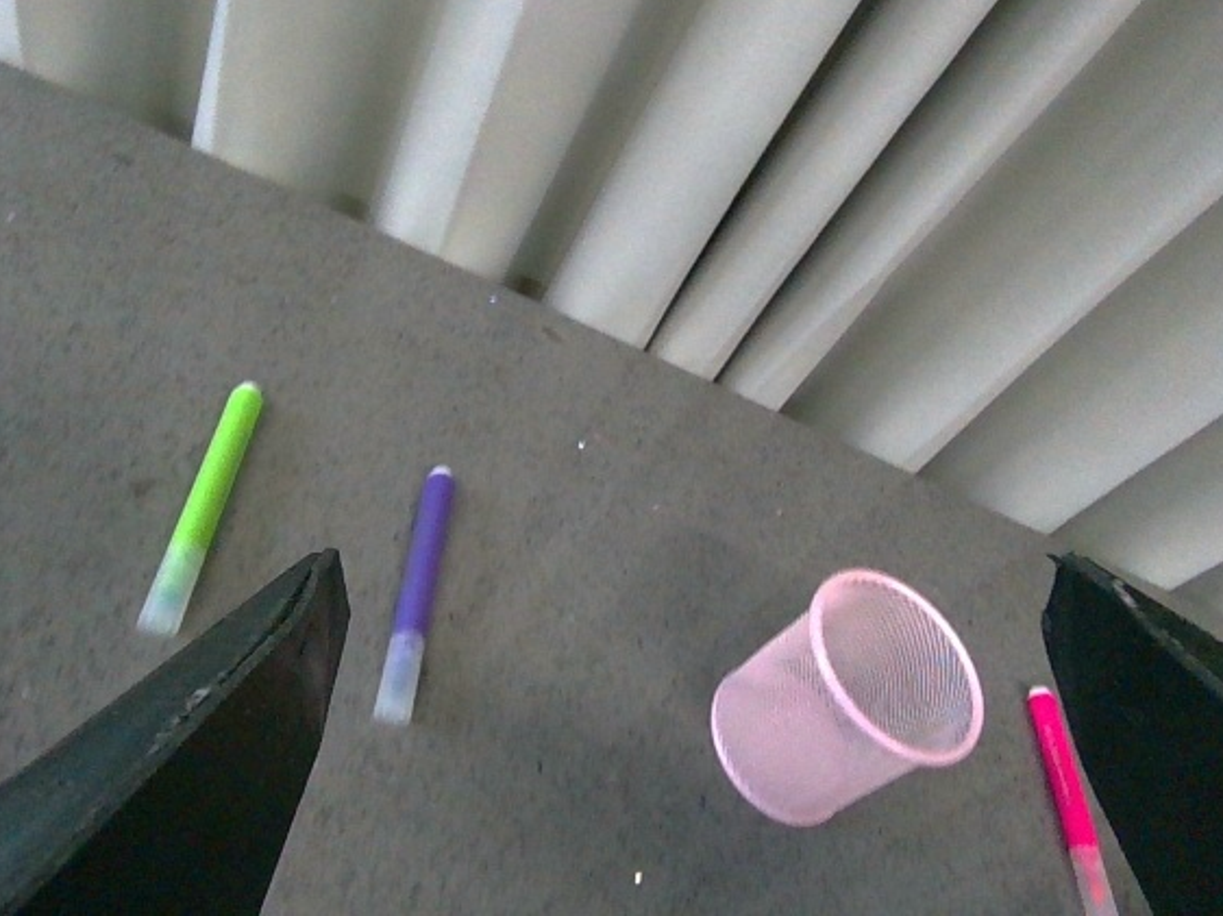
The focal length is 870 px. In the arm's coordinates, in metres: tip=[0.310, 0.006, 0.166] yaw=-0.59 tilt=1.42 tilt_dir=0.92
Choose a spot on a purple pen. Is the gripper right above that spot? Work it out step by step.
Purple pen: at (394, 708)
Where the gripper would land: below the picture
Gap right in the picture ~ 0.012 m
Gap up in the picture ~ 0.137 m
Picture right, in the arm's axes = (cos(yaw), sin(yaw)) = (cos(-0.59), sin(-0.59)) = (0.831, -0.556)
Picture up, in the arm's axes = (-sin(yaw), cos(yaw)) = (0.556, 0.831)
Move = gap right * picture right + gap up * picture up = 0.012 * (0.831, -0.556) + 0.137 * (0.556, 0.831) = (0.086, 0.107) m
Goal = tip + move = (0.310, 0.006) + (0.086, 0.107) = (0.396, 0.113) m
Length of the move = sqrt(0.086**2 + 0.107**2) = 0.137 m
Lined up (within 0.02 m)? 0.137 >= 0.02, so no
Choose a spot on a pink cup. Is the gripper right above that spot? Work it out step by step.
Pink cup: at (834, 699)
Where the gripper would land: below the picture
Gap right in the picture ~ 0.174 m
Gap up in the picture ~ 0.134 m
Picture right, in the arm's axes = (cos(yaw), sin(yaw)) = (cos(-0.59), sin(-0.59)) = (0.831, -0.556)
Picture up, in the arm's axes = (-sin(yaw), cos(yaw)) = (0.556, 0.831)
Move = gap right * picture right + gap up * picture up = 0.174 * (0.831, -0.556) + 0.134 * (0.556, 0.831) = (0.219, 0.015) m
Goal = tip + move = (0.310, 0.006) + (0.219, 0.015) = (0.529, 0.021) m
Length of the move = sqrt(0.219**2 + 0.015**2) = 0.220 m
Lined up (within 0.02 m)? 0.220 >= 0.02, so no
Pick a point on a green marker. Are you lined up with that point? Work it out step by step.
Green marker: at (162, 616)
Where the gripper would land: below the picture
Gap right in the picture ~ -0.087 m
Gap up in the picture ~ 0.148 m
Picture right, in the arm's axes = (cos(yaw), sin(yaw)) = (cos(-0.59), sin(-0.59)) = (0.831, -0.556)
Picture up, in the arm's axes = (-sin(yaw), cos(yaw)) = (0.556, 0.831)
Move = gap right * picture right + gap up * picture up = -0.087 * (0.831, -0.556) + 0.148 * (0.556, 0.831) = (0.010, 0.171) m
Goal = tip + move = (0.310, 0.006) + (0.010, 0.171) = (0.320, 0.177) m
Length of the move = sqrt(0.010**2 + 0.171**2) = 0.171 m
Lined up (within 0.02 m)? 0.171 >= 0.02, so no
